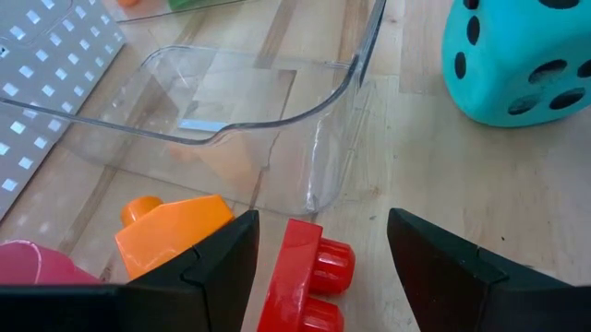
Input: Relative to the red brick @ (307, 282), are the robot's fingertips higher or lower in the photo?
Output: In the photo, the robot's fingertips appear higher than the red brick @ (307, 282).
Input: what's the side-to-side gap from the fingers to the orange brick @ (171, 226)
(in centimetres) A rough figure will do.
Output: 8 centimetres to the left, more or less.
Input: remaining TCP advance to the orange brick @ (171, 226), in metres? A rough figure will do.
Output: 0.05 metres or so.
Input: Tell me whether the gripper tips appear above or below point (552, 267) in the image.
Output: In the image, the gripper tips are above point (552, 267).
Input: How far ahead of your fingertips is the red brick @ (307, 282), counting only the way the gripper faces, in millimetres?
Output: 19 millimetres.
